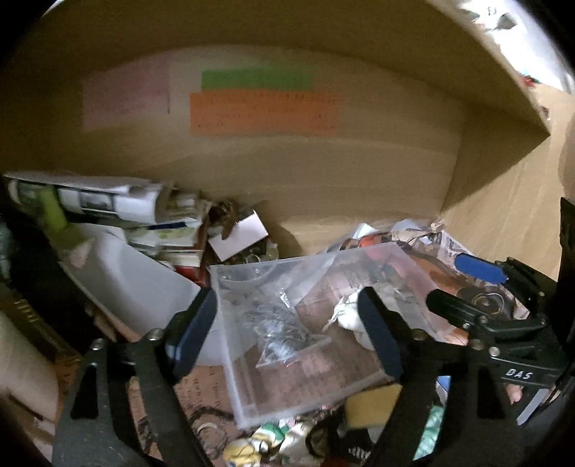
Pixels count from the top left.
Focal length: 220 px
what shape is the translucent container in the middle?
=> It's roughly rectangular with rounded corners.
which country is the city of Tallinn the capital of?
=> Estonia
Checking: how far is the spot seen at (351, 318) from my camera right now?
=> 23.5 cm.
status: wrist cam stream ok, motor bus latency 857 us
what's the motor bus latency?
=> Motor bus latency is 857 us.
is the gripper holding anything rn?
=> No, the black gripper fingers look open with nothing gripped between them.
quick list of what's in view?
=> Clear plastic container, crumpled clear plastic, white crumpled item, rolled or stacked sheets, wooden panel, black gripper parts
From where the camera sits, does the spot seen at (238, 234) lie nearer than the white sheet seen at (126, 280)? Reply YES or NO.
=> NO.
Which is farther from the spot the photo was taken from, the point at (284, 399) or the point at (411, 157)?
=> The point at (411, 157).
